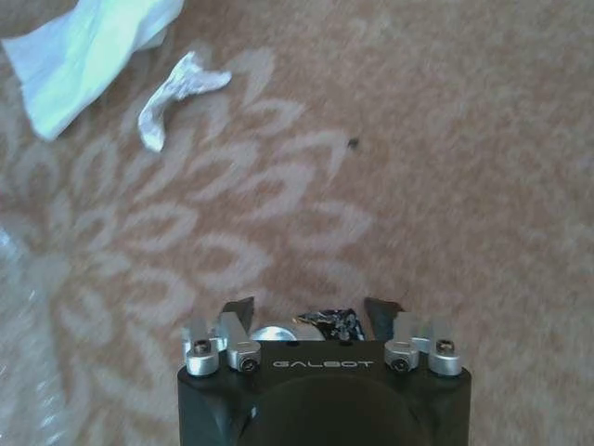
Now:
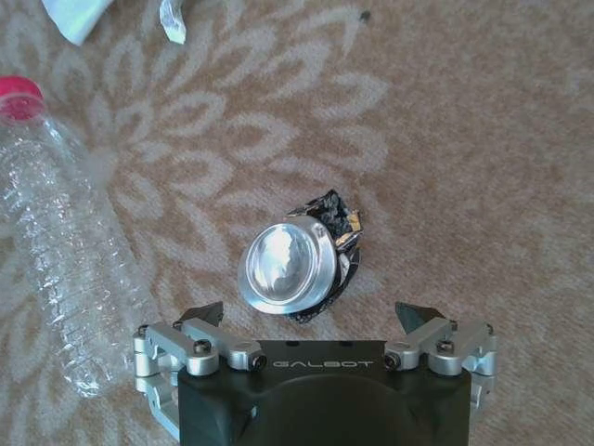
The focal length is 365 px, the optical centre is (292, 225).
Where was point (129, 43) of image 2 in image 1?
[105, 143]
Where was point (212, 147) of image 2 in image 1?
[175, 267]
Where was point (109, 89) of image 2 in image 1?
[75, 189]
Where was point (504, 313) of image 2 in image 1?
out of view
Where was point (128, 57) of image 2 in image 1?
[101, 157]
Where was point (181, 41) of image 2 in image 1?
[158, 148]
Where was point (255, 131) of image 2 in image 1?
[225, 254]
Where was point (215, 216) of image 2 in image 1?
[169, 348]
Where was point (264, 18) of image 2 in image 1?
[249, 132]
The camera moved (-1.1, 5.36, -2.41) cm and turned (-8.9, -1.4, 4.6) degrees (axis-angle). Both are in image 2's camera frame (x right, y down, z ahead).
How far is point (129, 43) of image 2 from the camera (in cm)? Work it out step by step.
Match in image 1: (105, 143)
Lens distortion: small
With the camera's turn undone = (105, 143) rotated by (8.9, 1.4, -4.6) degrees = (100, 98)
Parallax in y = 98 − 43 = 55 px
Pixels from centre = 98 − 225 = -127 px
Depth = (focal length × move down − pixels from centre × move ahead) / parallax = (365 × 5.36 − (-127) × (-2.41)) / 55 = (1956.4 − 306.07) / 55 = 1650.33 / 55 = 30.0 cm
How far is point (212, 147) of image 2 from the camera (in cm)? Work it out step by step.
Match in image 1: (175, 267)
Lens distortion: small
With the camera's turn undone = (175, 267) rotated by (8.9, 1.4, -4.6) degrees = (187, 219)
Parallax in y = 219 − 147 = 72 px
Pixels from centre = 219 − 225 = -6 px
Depth = (focal length × move down − pixels from centre × move ahead) / parallax = (365 × 5.36 − (-6) × (-2.41)) / 72 = (1956.4 − 14.46) / 72 = 1941.94 / 72 = 27.0 cm
